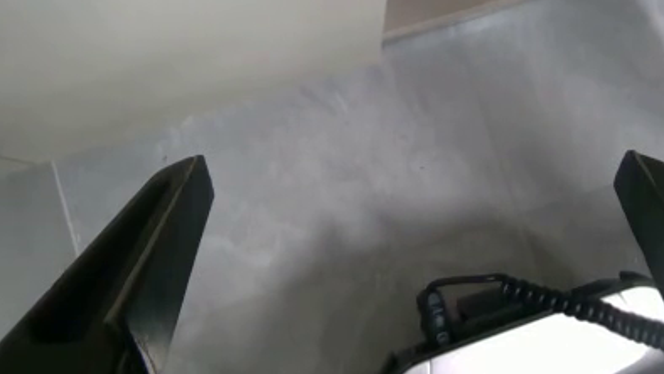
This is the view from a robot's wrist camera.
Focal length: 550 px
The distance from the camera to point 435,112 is 28.9 in.
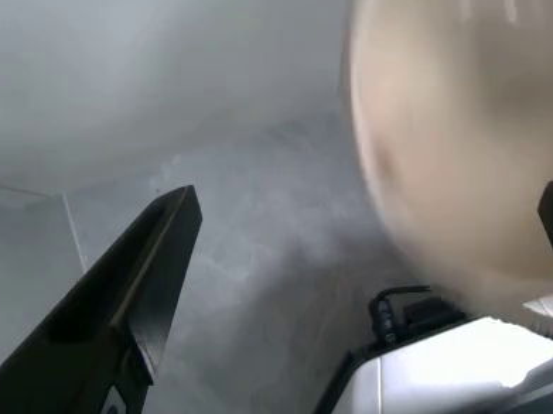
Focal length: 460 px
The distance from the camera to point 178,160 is 29.6 in.
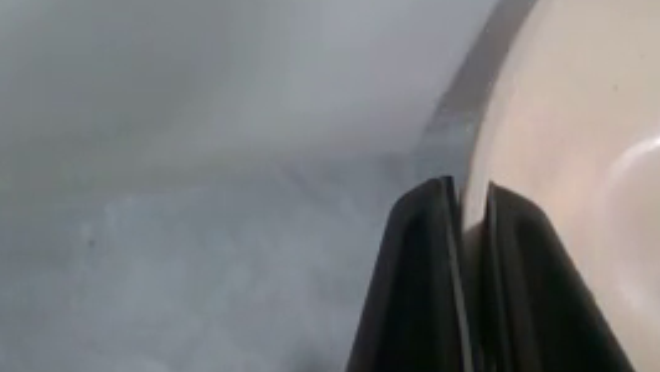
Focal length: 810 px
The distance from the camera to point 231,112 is 22.2 in.
